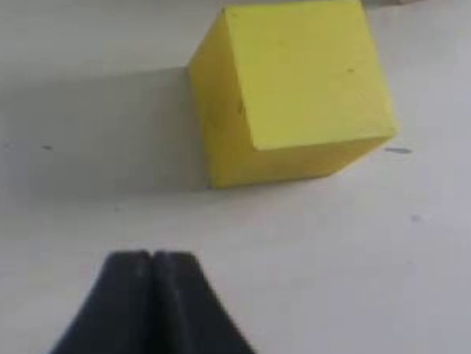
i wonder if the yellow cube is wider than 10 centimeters no
